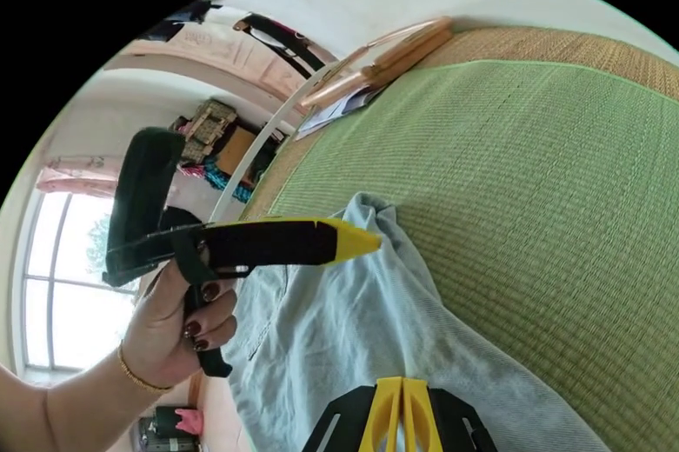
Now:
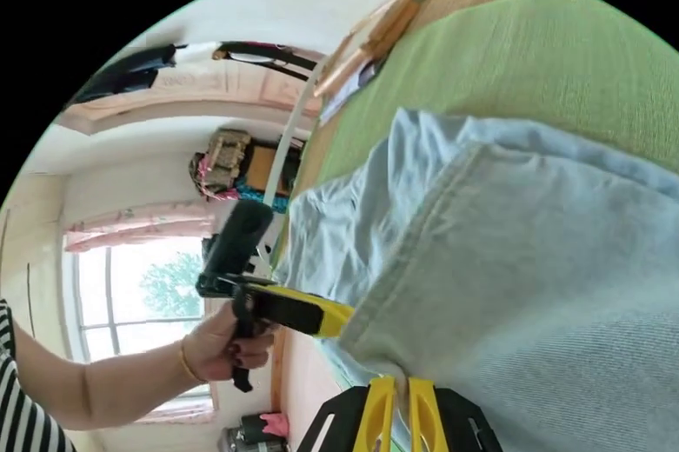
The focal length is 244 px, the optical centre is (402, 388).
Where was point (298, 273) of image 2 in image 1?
hidden
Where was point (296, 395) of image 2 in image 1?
[214, 395]
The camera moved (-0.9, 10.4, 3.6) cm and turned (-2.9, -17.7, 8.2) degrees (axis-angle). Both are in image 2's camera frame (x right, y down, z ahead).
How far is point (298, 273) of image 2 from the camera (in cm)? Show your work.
Same point in image 1: hidden, so can't triangulate
Depth by eye: about 42.7 cm
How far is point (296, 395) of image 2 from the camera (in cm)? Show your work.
Same point in image 1: (214, 395)
Lens distortion: too large to triangulate
Depth by eye: about 269.2 cm
